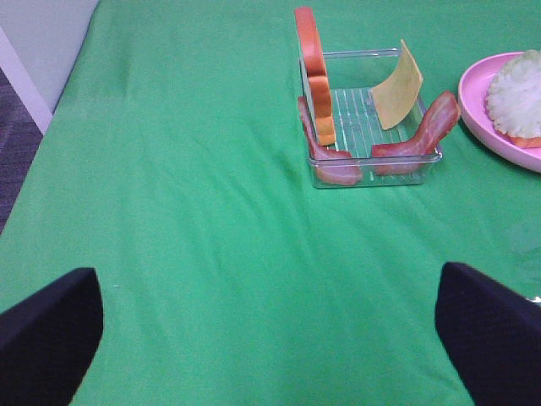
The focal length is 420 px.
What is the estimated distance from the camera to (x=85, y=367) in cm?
11.1

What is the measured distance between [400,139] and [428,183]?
0.069 meters

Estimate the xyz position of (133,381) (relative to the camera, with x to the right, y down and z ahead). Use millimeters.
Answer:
(-109, 159, 342)

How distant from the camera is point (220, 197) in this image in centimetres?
45.8

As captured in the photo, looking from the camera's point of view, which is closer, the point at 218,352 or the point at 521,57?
the point at 218,352

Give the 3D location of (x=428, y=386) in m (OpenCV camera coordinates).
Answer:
(0.124, 0.158, 0.329)

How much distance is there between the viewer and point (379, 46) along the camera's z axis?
62.7cm

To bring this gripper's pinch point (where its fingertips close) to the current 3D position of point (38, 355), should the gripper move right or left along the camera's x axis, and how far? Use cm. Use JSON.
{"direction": "left", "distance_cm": 4.9}

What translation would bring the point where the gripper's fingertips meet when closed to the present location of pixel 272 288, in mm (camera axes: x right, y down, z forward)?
(4, 65, 266)

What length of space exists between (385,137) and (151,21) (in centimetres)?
44.8

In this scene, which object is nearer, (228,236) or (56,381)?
(56,381)

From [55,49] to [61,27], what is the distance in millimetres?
43

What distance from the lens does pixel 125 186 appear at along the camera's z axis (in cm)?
47.4

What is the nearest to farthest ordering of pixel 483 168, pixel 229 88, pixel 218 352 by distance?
pixel 218 352 < pixel 483 168 < pixel 229 88

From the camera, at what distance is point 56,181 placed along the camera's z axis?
0.485 m

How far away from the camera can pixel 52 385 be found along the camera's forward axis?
0.095 m

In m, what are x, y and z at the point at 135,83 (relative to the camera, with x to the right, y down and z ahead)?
(-0.189, -0.144, 0.597)

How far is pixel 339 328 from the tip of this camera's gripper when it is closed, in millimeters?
264

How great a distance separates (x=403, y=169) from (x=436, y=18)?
1.175 feet

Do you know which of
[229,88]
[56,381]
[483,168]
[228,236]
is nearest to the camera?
[56,381]

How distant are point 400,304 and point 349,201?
0.118 meters

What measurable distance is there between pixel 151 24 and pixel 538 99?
570 mm

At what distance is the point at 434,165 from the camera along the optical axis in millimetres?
473

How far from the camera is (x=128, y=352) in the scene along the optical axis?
35.6 cm

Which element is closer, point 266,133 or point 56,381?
point 56,381

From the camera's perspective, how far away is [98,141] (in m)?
0.524

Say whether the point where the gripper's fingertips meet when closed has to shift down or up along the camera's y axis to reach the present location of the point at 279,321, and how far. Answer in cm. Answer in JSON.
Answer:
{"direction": "down", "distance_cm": 8.9}
